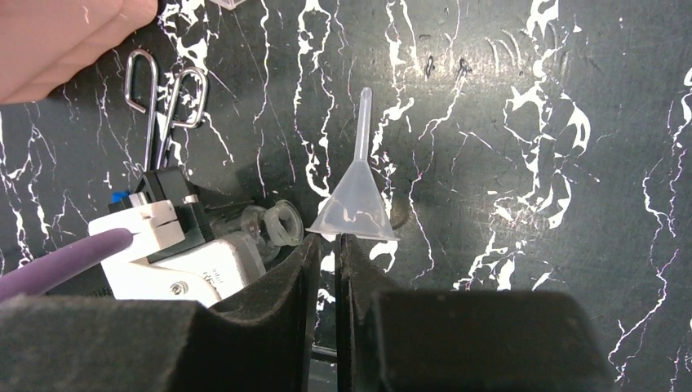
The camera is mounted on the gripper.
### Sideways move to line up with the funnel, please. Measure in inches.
Right 0.6 in

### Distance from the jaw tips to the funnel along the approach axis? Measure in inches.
3.2 in

